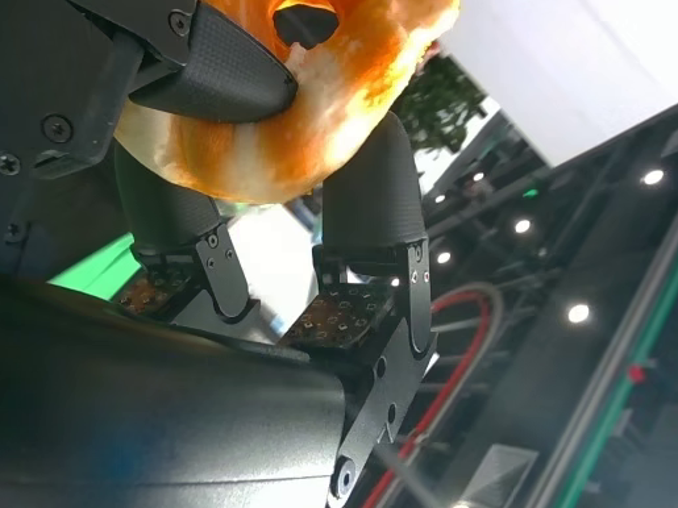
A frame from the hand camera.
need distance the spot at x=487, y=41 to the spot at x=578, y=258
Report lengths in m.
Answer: 2.52
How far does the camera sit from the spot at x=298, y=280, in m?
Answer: 2.06
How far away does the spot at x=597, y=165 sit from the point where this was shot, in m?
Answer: 4.91
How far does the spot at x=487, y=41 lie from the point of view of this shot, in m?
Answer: 2.44
